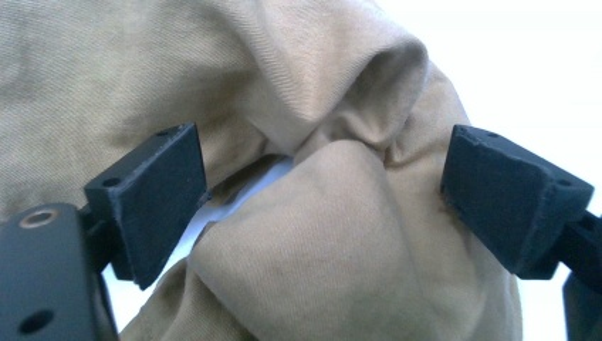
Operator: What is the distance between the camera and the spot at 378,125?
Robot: 9 cm
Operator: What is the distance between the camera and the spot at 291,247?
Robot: 7 cm
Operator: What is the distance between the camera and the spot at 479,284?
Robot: 8 cm
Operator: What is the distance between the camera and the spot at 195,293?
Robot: 8 cm
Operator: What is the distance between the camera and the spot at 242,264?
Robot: 7 cm
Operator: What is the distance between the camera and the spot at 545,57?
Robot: 17 cm
